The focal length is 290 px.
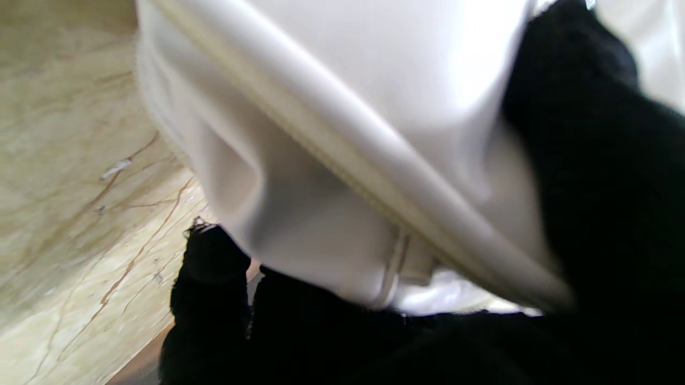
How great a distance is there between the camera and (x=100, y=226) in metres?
0.131

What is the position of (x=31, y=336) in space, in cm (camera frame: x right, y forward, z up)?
(-16.1, 14.7, -7.5)

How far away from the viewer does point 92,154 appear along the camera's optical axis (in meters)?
0.100

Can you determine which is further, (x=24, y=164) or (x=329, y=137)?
(x=24, y=164)

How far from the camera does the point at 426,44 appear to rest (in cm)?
5.8

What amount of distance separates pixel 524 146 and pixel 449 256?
0.029 m

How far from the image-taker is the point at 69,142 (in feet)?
0.297

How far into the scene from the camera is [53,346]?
0.566 feet

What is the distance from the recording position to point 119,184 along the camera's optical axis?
0.397ft

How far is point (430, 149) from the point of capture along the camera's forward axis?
0.199 ft

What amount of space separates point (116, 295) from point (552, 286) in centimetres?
23.9

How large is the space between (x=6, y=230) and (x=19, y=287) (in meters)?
0.041

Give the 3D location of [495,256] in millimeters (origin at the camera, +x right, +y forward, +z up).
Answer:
(33, 62, -14)

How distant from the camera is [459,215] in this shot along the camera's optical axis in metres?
0.061

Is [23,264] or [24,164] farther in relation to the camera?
[23,264]

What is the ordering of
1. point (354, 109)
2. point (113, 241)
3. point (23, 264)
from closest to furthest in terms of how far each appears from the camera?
1. point (354, 109)
2. point (23, 264)
3. point (113, 241)

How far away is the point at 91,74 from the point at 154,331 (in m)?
0.342

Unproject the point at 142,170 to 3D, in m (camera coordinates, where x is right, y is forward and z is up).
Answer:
(-0.087, 0.127, 0.009)

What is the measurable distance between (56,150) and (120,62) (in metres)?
0.034

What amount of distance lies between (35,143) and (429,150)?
108 millimetres

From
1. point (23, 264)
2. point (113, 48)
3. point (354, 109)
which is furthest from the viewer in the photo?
point (23, 264)

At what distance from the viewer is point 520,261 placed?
62 millimetres

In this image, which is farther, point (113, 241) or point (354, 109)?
point (113, 241)
